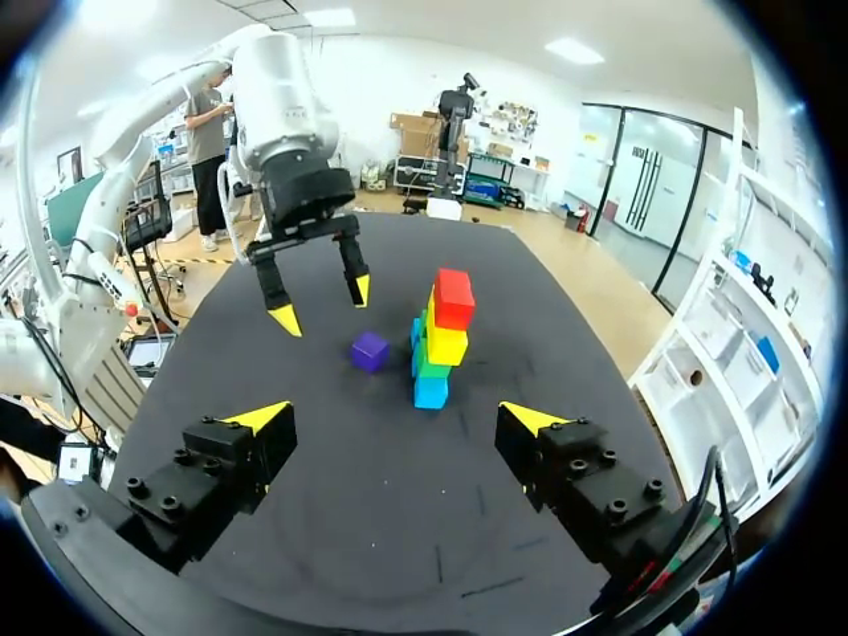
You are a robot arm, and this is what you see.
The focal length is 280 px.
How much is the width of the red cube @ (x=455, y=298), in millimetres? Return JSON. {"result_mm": 35}
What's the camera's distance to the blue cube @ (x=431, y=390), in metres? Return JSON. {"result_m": 0.276}
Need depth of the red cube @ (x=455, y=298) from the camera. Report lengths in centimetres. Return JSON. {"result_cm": 24.3}
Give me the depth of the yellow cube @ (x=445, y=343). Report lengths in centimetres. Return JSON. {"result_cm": 24.8}
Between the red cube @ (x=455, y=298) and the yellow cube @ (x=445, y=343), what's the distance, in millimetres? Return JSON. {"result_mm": 41}
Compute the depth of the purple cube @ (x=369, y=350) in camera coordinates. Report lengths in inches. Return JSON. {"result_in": 11.9}
